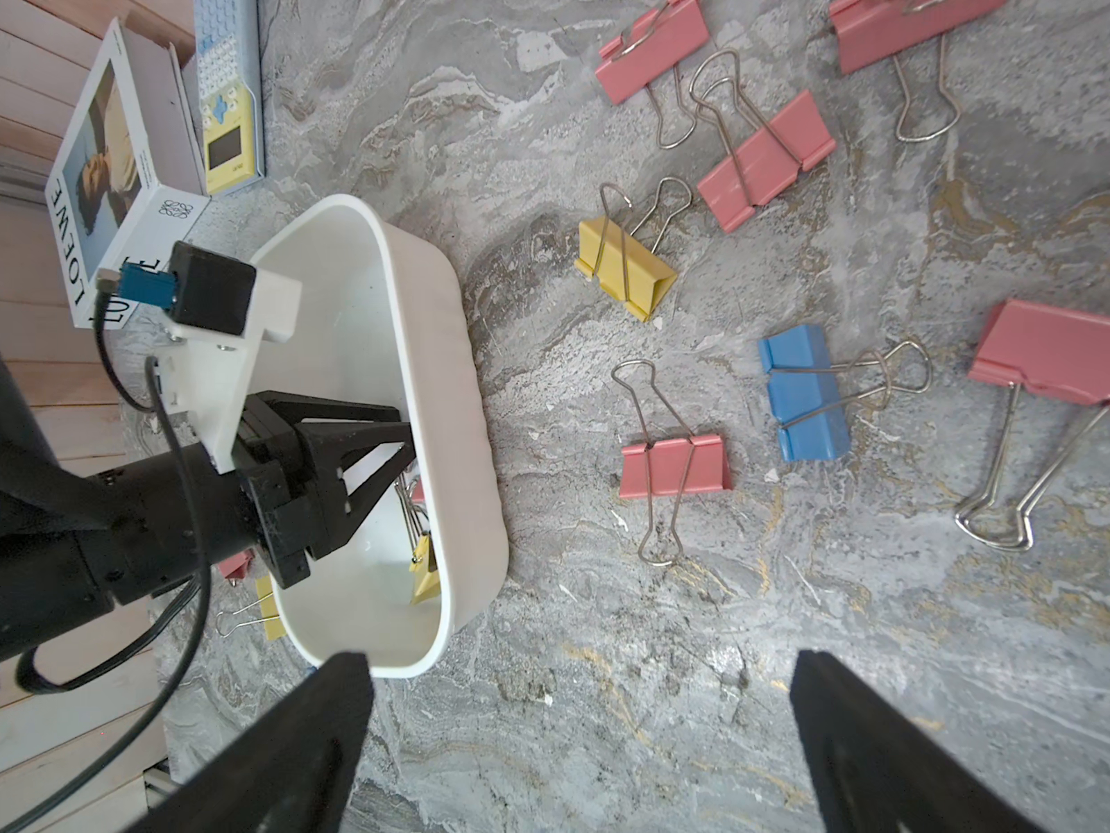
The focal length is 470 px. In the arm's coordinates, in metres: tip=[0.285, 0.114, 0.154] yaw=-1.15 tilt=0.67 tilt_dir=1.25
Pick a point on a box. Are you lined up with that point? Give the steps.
Box: pixel (442, 405)
Going straight down, the gripper lands at: (741, 517)
Gap right in the picture ~ -0.142 m
Gap up in the picture ~ 0.048 m
Picture right, in the arm's axes = (cos(yaw), sin(yaw)) = (cos(-1.15), sin(-1.15)) = (0.408, -0.913)
Picture up, in the arm's axes = (-sin(yaw), cos(yaw)) = (0.913, 0.408)
Move = gap right * picture right + gap up * picture up = -0.142 * (0.408, -0.913) + 0.048 * (0.913, 0.408) = (-0.014, 0.149) m
New position = tip + move = (0.285, 0.114) + (-0.014, 0.149) = (0.271, 0.263) m
Length of the move = sqrt((-0.014)**2 + 0.149**2) = 0.150 m
Lined up (within 0.02 m)? 0.150 >= 0.02, so no
